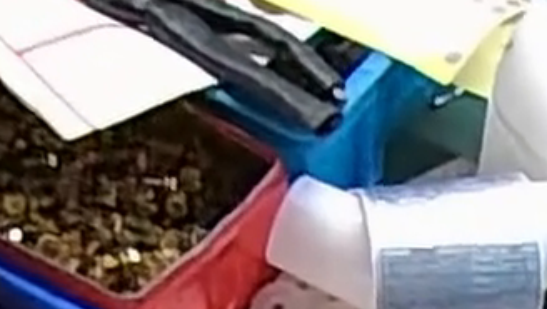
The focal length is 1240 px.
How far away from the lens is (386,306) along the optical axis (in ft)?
1.75

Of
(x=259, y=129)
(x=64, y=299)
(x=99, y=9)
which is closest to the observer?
(x=64, y=299)

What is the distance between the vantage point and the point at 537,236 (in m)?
0.55

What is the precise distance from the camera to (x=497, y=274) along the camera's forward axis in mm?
534

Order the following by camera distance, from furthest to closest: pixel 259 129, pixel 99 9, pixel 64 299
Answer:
pixel 99 9 → pixel 259 129 → pixel 64 299

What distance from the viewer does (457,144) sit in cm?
67.6

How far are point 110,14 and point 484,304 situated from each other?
229 millimetres

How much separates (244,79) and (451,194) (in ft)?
0.35

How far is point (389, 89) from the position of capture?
586 millimetres

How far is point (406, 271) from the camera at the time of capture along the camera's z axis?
1.748 feet

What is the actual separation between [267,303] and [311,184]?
0.06m

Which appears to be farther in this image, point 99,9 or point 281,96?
point 99,9

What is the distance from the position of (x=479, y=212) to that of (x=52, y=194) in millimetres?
203

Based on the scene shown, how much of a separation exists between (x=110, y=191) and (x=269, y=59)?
0.10 meters

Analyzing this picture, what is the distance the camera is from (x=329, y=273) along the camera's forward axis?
0.55m

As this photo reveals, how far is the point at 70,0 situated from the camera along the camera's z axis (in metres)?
0.62

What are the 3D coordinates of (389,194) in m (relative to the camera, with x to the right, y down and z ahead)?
(0.053, 0.018, 0.559)

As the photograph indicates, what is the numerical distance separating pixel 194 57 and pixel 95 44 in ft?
0.15

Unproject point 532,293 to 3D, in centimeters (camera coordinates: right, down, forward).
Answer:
(11.4, 6.1, 53.6)

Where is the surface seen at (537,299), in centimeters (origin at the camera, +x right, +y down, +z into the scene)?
(11.7, 6.4, 54.0)

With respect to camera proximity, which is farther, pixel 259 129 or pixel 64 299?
pixel 259 129

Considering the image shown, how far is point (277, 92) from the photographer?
0.55 m
